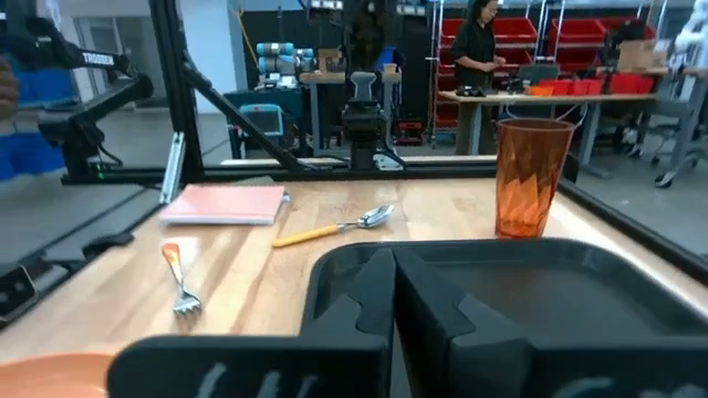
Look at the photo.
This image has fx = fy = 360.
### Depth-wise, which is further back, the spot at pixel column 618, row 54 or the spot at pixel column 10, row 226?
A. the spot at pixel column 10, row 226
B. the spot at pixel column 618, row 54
B.

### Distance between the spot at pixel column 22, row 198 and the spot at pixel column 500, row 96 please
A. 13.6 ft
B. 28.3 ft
A.

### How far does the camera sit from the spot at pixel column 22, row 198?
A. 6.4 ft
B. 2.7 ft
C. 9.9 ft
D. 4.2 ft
C.

